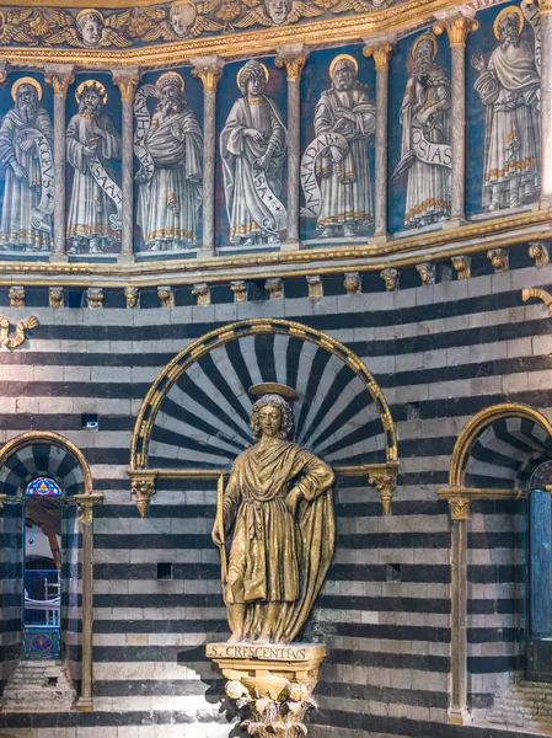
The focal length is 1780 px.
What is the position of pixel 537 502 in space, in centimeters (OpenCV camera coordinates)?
(285, 145, 1930)

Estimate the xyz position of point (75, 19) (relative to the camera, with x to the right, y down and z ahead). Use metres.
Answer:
(-2.38, -4.16, 21.12)

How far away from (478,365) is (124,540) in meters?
4.65

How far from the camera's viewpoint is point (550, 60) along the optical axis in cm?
1823

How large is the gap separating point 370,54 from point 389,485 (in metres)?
4.88

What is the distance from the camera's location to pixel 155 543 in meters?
20.4

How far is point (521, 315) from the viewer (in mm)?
18391

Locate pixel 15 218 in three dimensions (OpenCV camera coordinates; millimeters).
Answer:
(-3077, -1778, 20969)

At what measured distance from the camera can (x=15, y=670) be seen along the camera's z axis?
67.9 feet

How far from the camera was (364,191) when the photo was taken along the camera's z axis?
66.0 feet

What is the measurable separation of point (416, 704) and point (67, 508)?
4.79 m

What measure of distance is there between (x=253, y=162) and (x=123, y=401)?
10.3ft

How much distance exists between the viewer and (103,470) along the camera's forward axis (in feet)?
67.2

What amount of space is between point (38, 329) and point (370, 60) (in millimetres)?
4918

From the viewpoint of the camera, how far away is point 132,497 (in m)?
20.4

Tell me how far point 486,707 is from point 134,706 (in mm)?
4106

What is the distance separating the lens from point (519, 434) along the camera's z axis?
733 inches

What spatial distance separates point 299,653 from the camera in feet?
62.1
